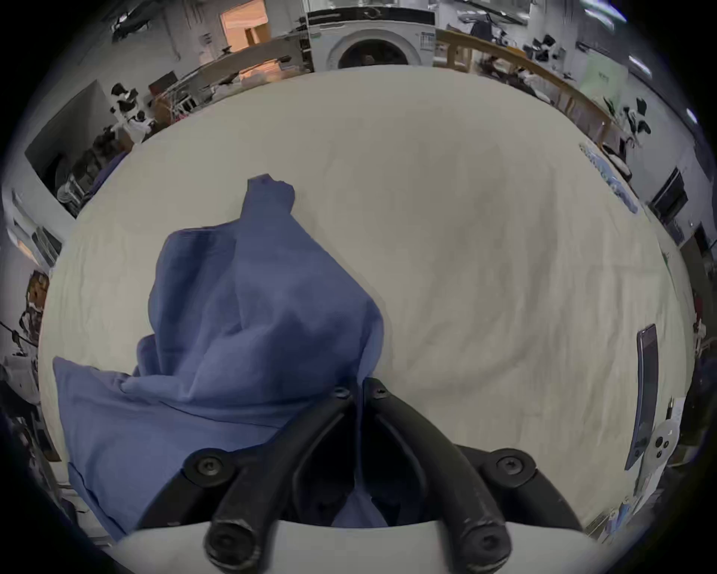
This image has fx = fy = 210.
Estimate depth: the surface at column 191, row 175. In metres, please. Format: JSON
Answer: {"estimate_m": 0.193}
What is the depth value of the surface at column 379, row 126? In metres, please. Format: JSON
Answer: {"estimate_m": 0.195}
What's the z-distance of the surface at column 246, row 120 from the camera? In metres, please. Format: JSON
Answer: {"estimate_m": 0.245}
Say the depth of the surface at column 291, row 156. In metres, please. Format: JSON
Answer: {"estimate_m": 0.181}
